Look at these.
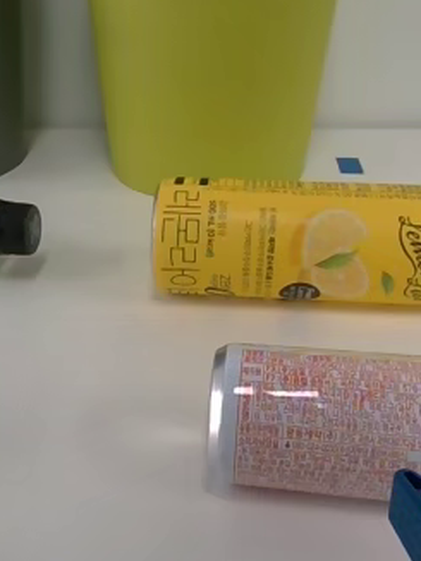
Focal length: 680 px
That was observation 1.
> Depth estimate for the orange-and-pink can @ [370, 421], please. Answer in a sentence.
It's roughly 23.2 centimeters from the lens.
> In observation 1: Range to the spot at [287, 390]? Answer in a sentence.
The spot at [287, 390] sits about 23.7 centimeters away.
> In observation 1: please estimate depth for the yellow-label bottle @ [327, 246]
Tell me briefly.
About 34.6 centimeters from the camera.
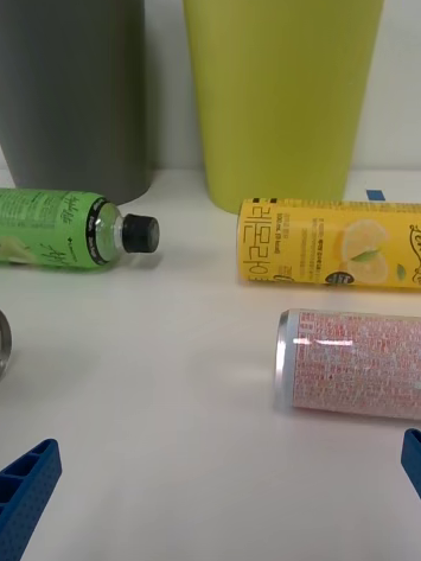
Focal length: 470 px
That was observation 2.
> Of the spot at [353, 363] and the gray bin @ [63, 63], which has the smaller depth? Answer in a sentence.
That's the spot at [353, 363].
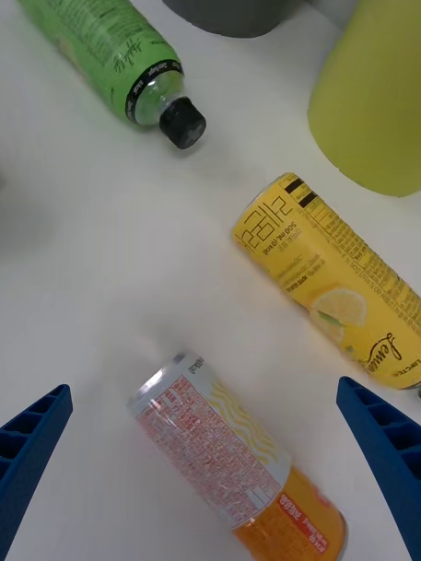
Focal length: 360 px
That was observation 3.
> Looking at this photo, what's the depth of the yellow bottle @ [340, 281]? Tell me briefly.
Maybe 23.5 centimeters.
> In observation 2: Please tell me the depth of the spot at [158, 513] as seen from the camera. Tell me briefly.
Somewhere near 20.1 centimeters.
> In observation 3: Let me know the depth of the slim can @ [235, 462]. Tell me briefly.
About 18.3 centimeters from the camera.
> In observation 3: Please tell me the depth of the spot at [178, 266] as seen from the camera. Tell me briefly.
27.0 centimeters.
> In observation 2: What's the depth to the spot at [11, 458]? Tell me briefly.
Around 23.3 centimeters.
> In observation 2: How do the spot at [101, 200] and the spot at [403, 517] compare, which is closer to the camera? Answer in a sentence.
The spot at [403, 517] is closer.
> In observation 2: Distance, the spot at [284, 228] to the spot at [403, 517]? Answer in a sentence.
It comes to 20.7 centimeters.
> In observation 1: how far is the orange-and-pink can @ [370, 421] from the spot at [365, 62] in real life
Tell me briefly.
Best guess: 48.7 centimeters.
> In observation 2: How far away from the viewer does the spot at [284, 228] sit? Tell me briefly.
Maybe 34.0 centimeters.
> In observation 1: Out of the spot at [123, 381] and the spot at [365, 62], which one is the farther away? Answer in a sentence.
The spot at [365, 62] is the more distant one.
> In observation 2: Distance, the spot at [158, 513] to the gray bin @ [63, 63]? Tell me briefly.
Estimated: 41.4 centimeters.
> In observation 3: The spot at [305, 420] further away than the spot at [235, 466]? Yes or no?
yes
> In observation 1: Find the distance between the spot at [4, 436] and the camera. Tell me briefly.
27.9 centimeters.
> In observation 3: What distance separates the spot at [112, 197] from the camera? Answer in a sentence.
The depth is 27.6 centimeters.
